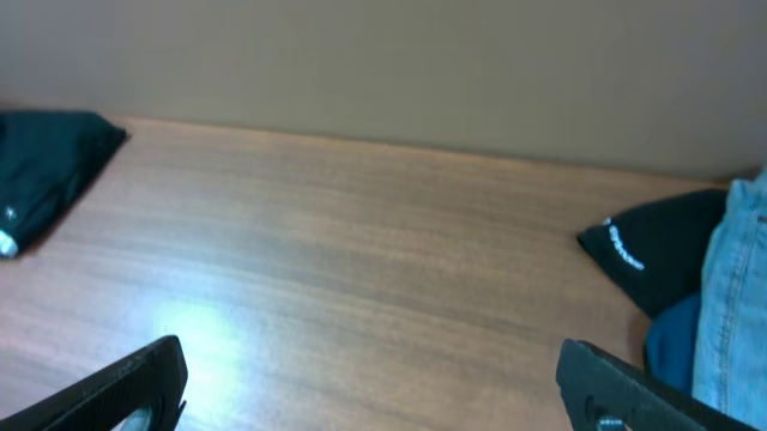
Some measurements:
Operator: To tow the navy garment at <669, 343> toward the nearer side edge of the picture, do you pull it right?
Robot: yes
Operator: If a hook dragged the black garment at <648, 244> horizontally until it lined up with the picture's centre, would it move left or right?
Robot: left
